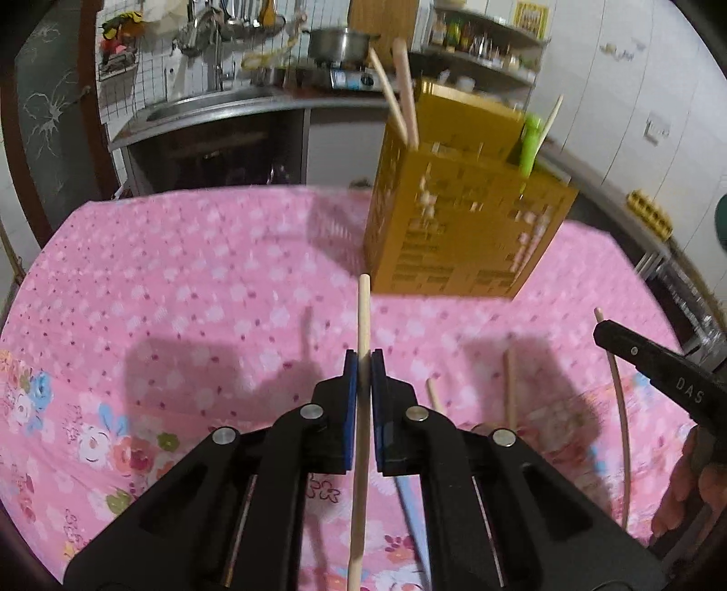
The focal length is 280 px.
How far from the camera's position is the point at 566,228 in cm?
40.6

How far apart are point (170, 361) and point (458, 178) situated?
0.234m

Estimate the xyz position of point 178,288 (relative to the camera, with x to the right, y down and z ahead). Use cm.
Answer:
(-16.1, -0.1, 20.7)

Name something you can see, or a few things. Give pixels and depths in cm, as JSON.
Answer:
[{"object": "yellow perforated utensil holder", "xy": [459, 218], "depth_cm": 18.5}, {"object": "table", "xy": [182, 296], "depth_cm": 20.3}]

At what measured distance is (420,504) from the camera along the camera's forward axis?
5.15 inches

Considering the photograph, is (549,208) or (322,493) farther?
(549,208)

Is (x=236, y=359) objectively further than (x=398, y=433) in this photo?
Yes

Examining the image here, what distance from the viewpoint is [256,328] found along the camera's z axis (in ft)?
0.646

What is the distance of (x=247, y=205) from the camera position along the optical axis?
299 millimetres

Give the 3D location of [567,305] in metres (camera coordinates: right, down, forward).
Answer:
(0.241, 0.019, 0.267)

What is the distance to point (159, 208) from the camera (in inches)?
11.01

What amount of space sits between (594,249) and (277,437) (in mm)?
563

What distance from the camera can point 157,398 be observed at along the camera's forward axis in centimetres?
14.4

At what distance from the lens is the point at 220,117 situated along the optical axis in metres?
0.606

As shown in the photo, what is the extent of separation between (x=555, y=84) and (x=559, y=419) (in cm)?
194.1

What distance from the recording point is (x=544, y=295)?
27.3 cm

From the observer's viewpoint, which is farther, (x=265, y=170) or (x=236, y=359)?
(x=265, y=170)

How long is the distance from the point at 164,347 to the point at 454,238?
234 millimetres
